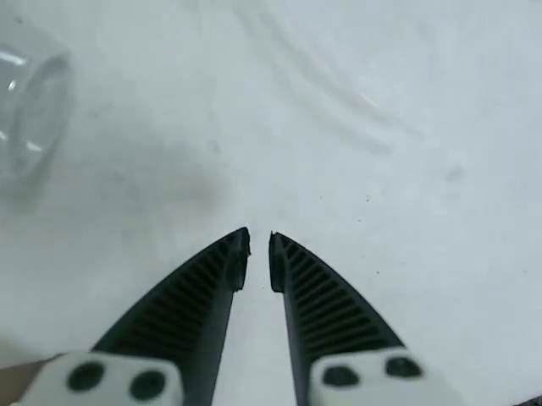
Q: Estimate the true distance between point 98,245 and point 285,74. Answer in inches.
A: They're about 4.0 inches apart.
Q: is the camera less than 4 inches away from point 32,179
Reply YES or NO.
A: NO.
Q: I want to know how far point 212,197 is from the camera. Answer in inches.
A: 6.1 inches or so.
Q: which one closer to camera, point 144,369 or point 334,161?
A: Point 144,369 is closer to the camera.
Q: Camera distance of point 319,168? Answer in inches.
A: Point 319,168 sits about 6.3 inches away.
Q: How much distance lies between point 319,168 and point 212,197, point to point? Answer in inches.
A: It's about 1.8 inches.
